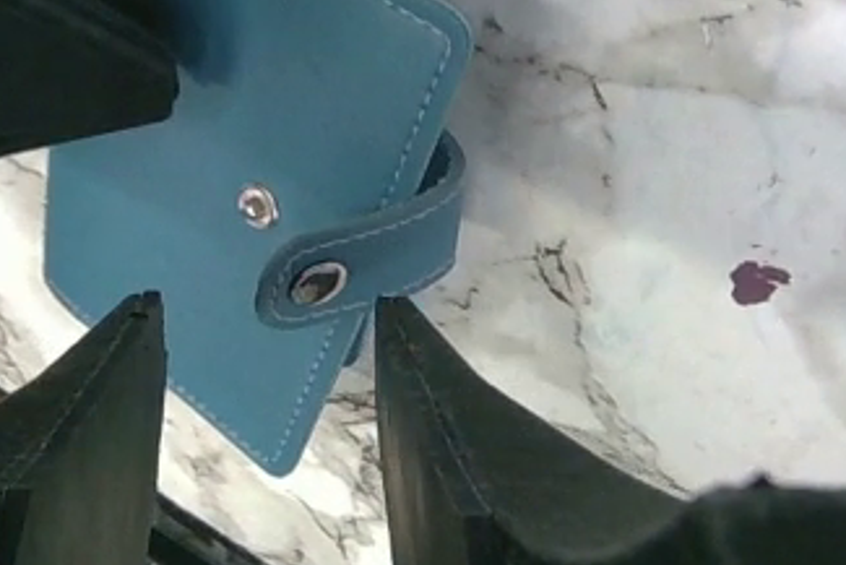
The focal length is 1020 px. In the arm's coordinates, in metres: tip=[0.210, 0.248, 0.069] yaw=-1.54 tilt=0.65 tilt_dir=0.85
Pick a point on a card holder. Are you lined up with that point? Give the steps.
Card holder: pixel (295, 191)
Going straight down, the gripper lands at: (287, 300)
Error right in the image ≈ -0.012 m
Error up in the image ≈ 0.005 m
Image right, in the arm's axes = (cos(yaw), sin(yaw)) = (cos(-1.54), sin(-1.54)) = (0.031, -1.000)
Image up, in the arm's axes = (-sin(yaw), cos(yaw)) = (1.000, 0.031)
Move = error right · image right + error up · image up = -0.012 · (0.031, -1.000) + 0.005 · (1.000, 0.031) = (0.005, 0.012) m
Goal = tip + move = (0.210, 0.248) + (0.005, 0.012) = (0.215, 0.260) m
Distance to move = √(0.005² + 0.012²) = 0.013 m
Lined up (within 0.02 m)? 0.013 < 0.02, so yes
